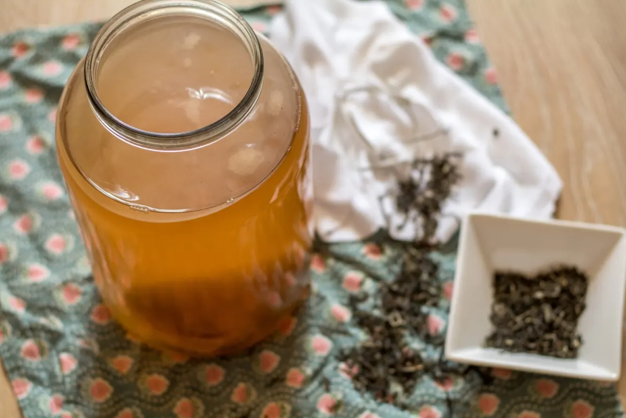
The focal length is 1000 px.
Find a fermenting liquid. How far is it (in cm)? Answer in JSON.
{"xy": [192, 201], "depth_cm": 52.1}
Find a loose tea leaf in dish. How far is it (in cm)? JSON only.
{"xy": [539, 312], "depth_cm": 65.8}
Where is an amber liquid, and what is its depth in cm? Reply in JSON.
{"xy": [197, 247], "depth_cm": 54.1}
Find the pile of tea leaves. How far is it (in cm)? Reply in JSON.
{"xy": [404, 294], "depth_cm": 68.0}
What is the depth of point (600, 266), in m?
0.659
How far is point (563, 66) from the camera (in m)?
0.743
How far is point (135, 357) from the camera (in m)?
0.652
